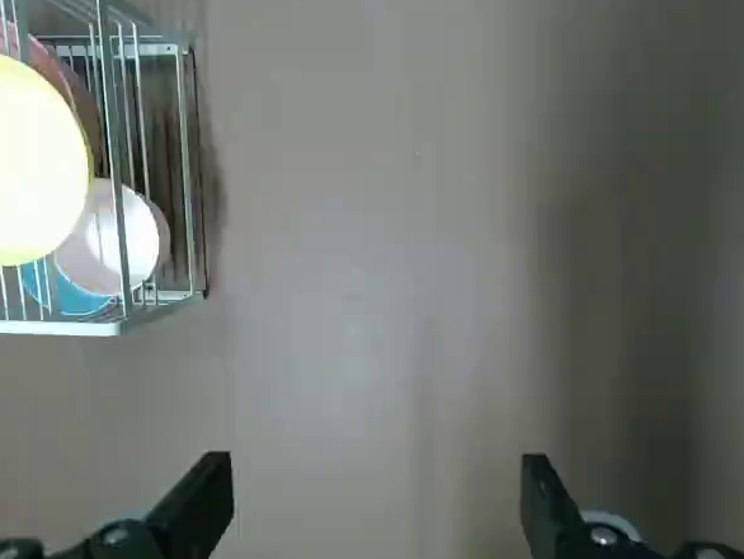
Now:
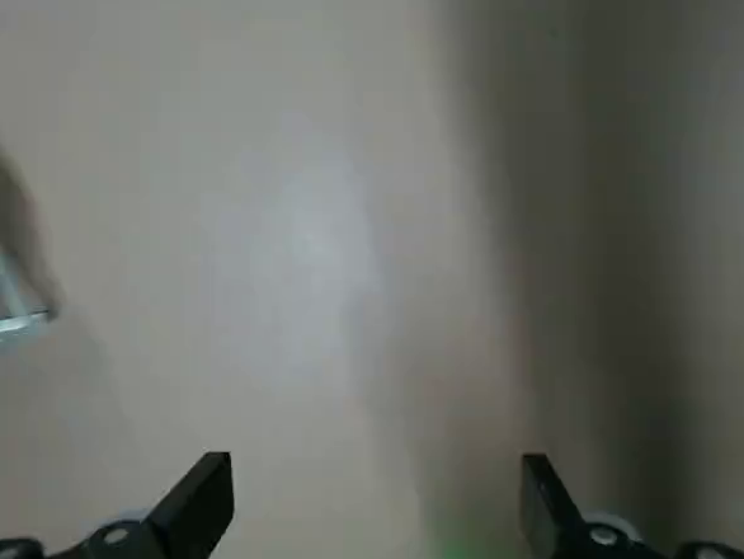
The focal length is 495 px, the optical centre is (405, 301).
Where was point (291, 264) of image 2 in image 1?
[406, 293]
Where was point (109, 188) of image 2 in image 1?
[291, 209]
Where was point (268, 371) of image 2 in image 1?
[361, 375]
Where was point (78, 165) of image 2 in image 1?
[275, 188]
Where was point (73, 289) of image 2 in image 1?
[234, 276]
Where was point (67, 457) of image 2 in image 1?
[170, 416]
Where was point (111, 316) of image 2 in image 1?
[254, 304]
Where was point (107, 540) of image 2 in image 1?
on the gripper
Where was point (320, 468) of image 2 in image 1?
[377, 472]
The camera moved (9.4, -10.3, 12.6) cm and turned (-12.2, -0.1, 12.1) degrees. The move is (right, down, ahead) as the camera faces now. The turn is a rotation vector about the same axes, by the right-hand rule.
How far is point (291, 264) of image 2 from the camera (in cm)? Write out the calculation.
Match in image 1: (406, 293)
Lens distortion: small
Without the rotation = (406, 293) rotated by (12.2, 0.1, -12.1) degrees = (394, 186)
Disparity in x = 394 - 291 = 103 px
Pixels from centre = 394 - 405 = -11 px
Depth = (focal length * move right - pixels from centre * move ahead) / disparity = (495 * 9.4 - (-11) * 12.6) / 103 = (4653 - (-138.6)) / 103 = 4791.6 / 103 = 46.5 cm
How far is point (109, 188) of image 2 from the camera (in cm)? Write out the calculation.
Match in image 1: (291, 209)
Lens distortion: small
Without the rotation = (291, 209) rotated by (12.2, 0.1, -12.1) degrees = (256, 123)
Disparity in x = 256 - 109 = 147 px
Pixels from centre = 256 - 405 = -149 px
Depth = (focal length * move right - pixels from centre * move ahead) / disparity = (495 * 9.4 - (-149) * 12.6) / 147 = (4653 - (-1877.4)) / 147 = 6530.4 / 147 = 44.4 cm
